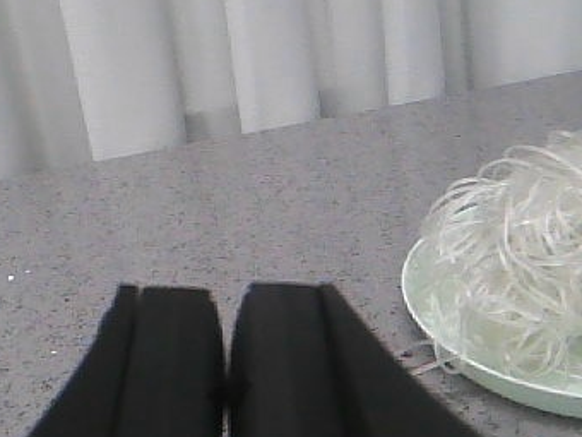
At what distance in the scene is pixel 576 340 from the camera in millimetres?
367

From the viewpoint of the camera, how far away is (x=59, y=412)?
0.277ft

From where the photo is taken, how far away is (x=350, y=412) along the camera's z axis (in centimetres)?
8.8

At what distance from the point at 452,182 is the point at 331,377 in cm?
50.1

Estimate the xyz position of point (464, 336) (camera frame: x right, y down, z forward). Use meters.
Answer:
(0.076, 0.052, 0.386)

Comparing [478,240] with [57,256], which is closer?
[478,240]

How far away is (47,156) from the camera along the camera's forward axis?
74.5cm

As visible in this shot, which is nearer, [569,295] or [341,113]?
[569,295]

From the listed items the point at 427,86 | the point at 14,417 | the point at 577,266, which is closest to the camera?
the point at 577,266

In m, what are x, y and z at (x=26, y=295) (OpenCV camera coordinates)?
(-0.167, 0.049, 0.526)

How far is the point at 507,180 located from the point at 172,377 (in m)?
0.337

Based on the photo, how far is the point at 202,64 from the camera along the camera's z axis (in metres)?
0.734

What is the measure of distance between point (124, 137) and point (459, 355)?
420mm

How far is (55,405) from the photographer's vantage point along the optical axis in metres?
0.086

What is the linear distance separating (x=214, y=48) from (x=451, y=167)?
24.1cm

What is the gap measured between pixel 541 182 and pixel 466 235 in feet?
0.146

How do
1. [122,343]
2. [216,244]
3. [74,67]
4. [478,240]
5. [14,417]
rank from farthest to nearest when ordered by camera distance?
1. [74,67]
2. [216,244]
3. [14,417]
4. [478,240]
5. [122,343]

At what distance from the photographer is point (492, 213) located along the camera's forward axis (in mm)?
394

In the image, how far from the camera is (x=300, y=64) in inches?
28.31

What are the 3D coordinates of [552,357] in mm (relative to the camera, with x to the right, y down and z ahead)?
(108, 57, 368)

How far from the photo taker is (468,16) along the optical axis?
2.435 ft

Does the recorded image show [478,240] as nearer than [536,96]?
Yes

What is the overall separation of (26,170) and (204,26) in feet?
0.665
